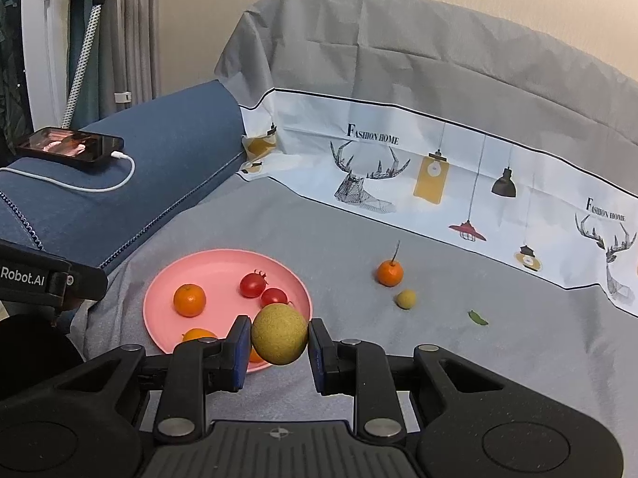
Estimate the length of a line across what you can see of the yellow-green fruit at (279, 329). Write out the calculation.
Physical size ≈ 2.6 cm
Opposite edges: (278, 365), (280, 303)
Apparent size = √((280 − 278)² + (365 − 303)²) = 62 px
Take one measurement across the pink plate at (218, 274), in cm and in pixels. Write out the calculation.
Physical size ≈ 20.0 cm
Opposite edges: (142, 312), (296, 275)
Apparent size = √((296 − 142)² + (312 − 275)²) = 158 px
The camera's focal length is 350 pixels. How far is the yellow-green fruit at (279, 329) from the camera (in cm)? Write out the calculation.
Distance from the camera = focal length × physical size / apparent size = 350 × 2.6 / 62 = 14.7 cm
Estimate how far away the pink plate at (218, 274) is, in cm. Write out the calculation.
Distance from the camera = focal length × physical size / apparent size = 350 × 20.0 / 158 = 44.3 cm
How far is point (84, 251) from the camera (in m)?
0.38
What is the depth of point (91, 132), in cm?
47.8
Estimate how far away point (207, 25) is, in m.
0.94
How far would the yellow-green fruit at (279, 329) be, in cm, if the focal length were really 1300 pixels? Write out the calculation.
Distance from the camera = focal length × physical size / apparent size = 1300 × 2.6 / 62 = 54.5 cm
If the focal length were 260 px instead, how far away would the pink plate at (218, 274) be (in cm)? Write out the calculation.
Distance from the camera = focal length × physical size / apparent size = 260 × 20.0 / 158 = 32.9 cm
